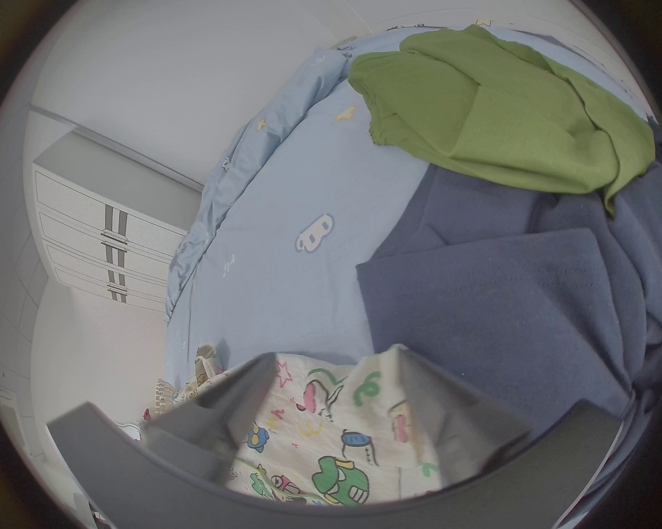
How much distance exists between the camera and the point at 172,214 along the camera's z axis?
39.13 inches

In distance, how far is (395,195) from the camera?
137 mm

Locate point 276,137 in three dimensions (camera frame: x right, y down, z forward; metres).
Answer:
(-0.129, -0.305, 0.365)

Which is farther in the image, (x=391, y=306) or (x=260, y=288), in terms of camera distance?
(x=260, y=288)

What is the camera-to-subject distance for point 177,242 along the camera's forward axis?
109.3 cm

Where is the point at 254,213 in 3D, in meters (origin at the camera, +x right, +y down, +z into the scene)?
(-0.143, -0.098, 0.316)

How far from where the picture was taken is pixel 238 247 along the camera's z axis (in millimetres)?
318

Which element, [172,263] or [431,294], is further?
[172,263]

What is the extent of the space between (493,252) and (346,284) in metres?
0.102

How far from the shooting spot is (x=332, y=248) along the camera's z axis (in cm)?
16.3

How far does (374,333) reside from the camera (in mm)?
107

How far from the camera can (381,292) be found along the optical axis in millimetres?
111

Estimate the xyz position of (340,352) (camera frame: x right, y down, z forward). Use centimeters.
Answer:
(0.7, 6.5, 12.5)

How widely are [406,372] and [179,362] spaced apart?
2.564 feet

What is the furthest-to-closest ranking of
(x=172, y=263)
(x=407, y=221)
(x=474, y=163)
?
(x=172, y=263) > (x=407, y=221) > (x=474, y=163)

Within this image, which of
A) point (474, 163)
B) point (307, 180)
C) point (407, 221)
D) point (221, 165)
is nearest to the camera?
point (474, 163)

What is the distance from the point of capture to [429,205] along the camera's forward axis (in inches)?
4.27

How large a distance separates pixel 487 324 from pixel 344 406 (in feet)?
0.289

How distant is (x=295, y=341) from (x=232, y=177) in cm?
47.3

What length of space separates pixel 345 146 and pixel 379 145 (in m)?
0.054

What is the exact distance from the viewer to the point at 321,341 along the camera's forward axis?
139mm

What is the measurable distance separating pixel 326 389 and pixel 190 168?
69.57 inches
